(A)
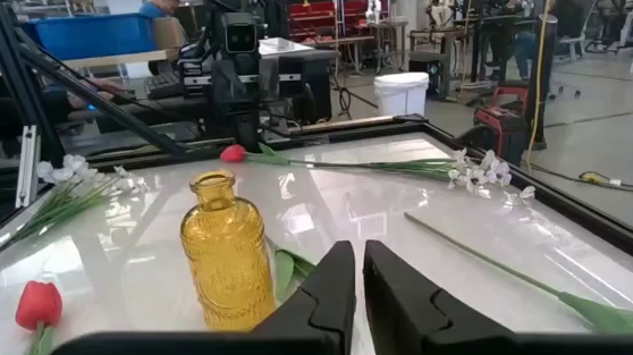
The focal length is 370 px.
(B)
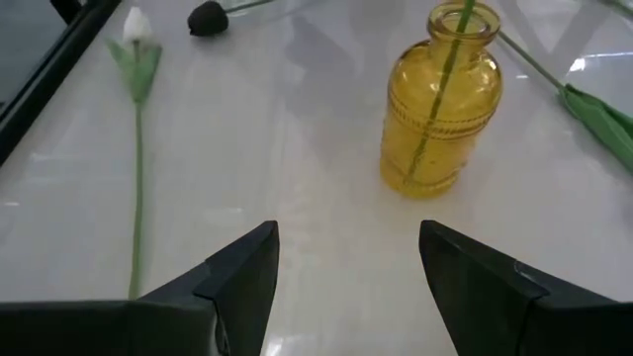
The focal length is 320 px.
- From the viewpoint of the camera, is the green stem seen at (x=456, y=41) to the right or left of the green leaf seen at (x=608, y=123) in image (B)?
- Left.
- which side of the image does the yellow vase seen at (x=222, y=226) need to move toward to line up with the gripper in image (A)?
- Right.
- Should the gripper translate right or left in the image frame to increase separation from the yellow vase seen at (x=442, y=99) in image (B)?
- Left.
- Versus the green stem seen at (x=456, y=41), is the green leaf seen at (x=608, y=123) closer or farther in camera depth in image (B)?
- Farther.
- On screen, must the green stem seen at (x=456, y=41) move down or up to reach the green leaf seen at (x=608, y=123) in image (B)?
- Down.
